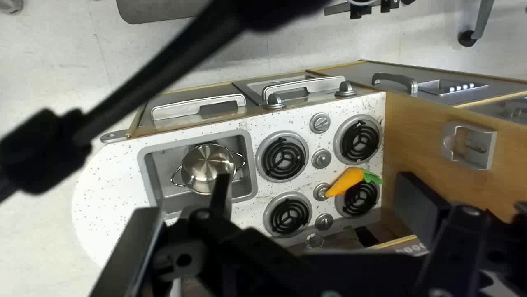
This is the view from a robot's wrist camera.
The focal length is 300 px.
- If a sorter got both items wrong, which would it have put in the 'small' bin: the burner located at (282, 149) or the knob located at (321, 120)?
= the burner
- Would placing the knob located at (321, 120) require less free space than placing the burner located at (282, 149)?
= yes
